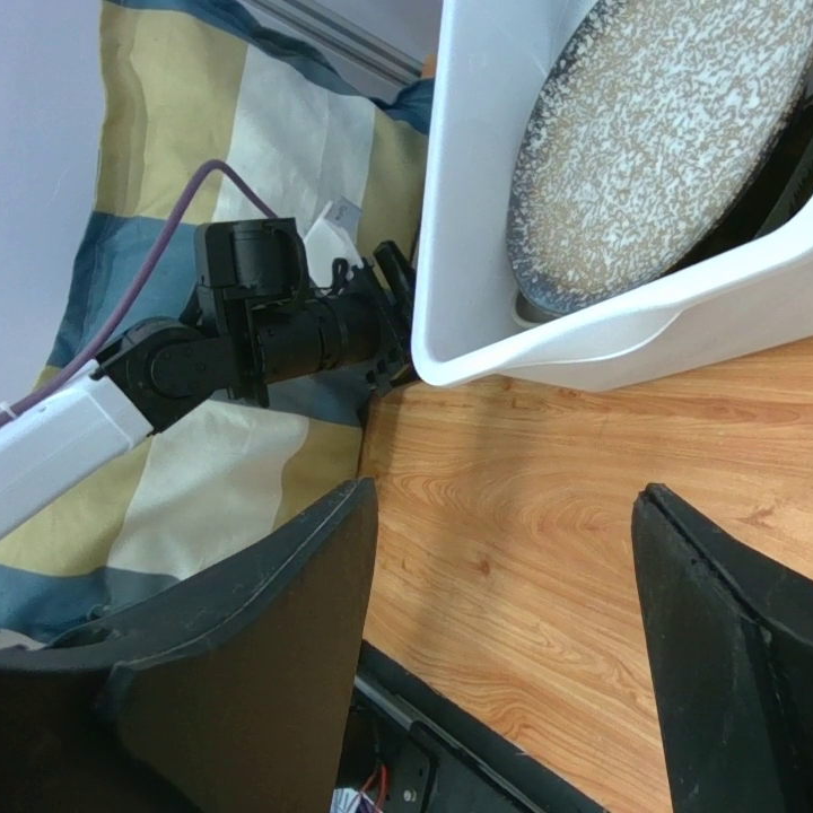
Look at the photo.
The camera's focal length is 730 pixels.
How much farther forward along the tool axis is the grey-speckled plate at (671, 94) than the fingertips? -> 34 centimeters
Is the grey-speckled plate at (671, 94) leftward or rightward of the gripper? -> right
